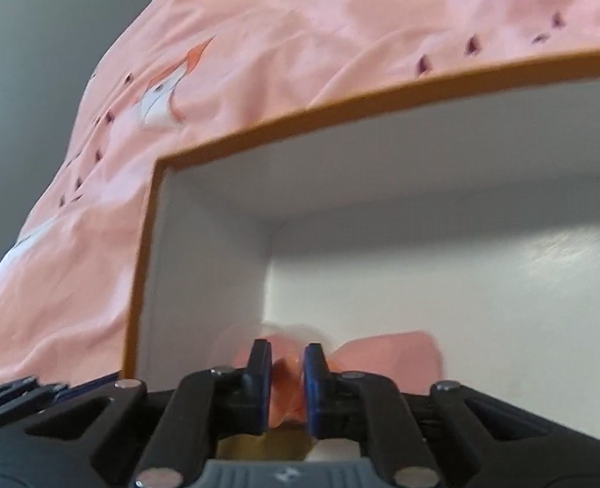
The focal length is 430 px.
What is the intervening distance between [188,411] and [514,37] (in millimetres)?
303

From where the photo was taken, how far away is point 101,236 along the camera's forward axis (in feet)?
1.12

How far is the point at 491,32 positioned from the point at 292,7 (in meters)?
0.23

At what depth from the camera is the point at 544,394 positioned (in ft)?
0.65

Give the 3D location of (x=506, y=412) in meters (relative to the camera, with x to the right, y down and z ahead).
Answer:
(0.040, 0.032, 0.074)

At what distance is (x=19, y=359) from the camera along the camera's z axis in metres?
0.29

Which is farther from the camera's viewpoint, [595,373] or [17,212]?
[17,212]

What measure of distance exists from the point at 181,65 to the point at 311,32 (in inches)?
5.75

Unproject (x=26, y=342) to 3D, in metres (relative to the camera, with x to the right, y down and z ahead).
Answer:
(-0.219, 0.079, 0.298)

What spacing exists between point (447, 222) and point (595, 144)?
0.336 ft

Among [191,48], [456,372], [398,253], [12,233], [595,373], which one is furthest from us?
[12,233]

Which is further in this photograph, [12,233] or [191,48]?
[12,233]

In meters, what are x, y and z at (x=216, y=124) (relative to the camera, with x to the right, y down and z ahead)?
(-0.069, -0.100, 0.357)

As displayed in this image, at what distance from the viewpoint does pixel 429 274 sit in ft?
0.83

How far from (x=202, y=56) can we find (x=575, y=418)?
1.443 ft

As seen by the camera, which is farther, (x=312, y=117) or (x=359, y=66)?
(x=359, y=66)

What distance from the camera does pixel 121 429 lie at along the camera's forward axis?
70mm

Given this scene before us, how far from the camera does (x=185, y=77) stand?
15.92 inches

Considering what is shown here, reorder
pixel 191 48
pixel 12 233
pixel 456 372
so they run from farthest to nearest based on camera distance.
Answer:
pixel 12 233
pixel 191 48
pixel 456 372

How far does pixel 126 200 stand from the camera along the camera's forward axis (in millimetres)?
344

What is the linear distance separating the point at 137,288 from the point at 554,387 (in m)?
0.23

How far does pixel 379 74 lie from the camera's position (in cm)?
30.1

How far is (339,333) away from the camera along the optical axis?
0.27 meters
